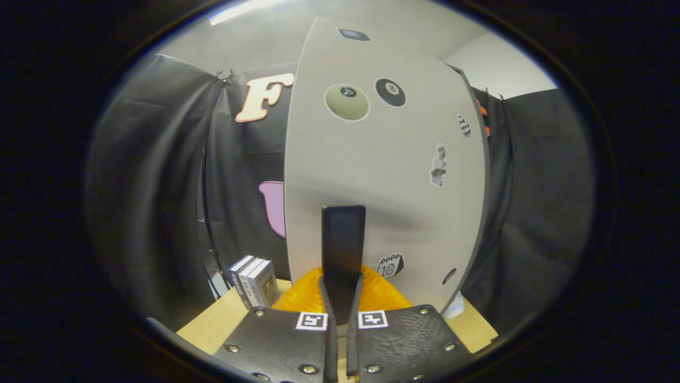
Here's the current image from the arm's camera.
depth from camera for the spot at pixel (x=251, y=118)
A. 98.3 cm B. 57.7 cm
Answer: B
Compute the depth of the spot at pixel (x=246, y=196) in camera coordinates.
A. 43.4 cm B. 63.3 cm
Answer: B
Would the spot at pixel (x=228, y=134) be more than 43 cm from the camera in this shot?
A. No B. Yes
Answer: B
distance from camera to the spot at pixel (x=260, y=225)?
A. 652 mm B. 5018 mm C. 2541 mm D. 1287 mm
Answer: A
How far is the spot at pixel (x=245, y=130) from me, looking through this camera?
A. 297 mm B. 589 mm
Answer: B
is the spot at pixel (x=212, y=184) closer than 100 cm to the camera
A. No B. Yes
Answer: B
